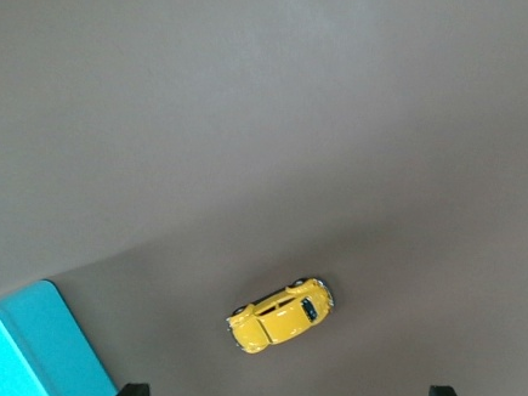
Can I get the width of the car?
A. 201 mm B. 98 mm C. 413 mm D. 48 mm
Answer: D.
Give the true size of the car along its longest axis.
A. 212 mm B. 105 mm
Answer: B.
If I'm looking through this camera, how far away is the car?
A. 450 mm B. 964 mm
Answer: A.
